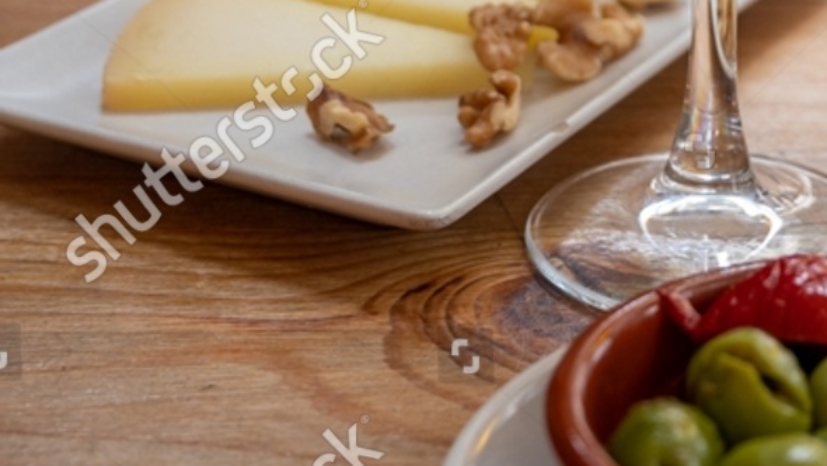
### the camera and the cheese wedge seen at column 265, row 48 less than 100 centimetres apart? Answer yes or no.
yes

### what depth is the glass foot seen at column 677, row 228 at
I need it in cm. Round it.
That's 63 centimetres.

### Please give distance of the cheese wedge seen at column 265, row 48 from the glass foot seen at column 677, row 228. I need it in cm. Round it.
It comes to 10 centimetres.

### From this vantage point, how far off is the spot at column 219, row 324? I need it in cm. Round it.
About 61 centimetres.

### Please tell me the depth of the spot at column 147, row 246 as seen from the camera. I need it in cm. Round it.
The depth is 64 centimetres.

